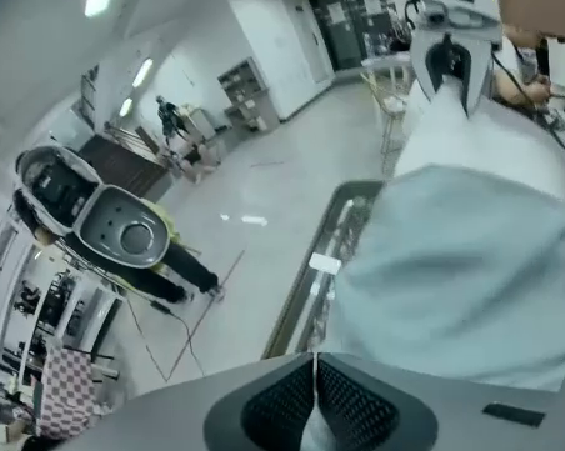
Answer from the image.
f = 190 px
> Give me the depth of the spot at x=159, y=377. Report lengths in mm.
1109
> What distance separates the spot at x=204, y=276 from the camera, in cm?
125
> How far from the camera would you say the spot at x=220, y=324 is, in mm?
1193
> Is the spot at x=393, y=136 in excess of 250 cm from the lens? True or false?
False.
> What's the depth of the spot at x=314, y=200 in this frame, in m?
1.59
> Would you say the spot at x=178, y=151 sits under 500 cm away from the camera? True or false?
True.
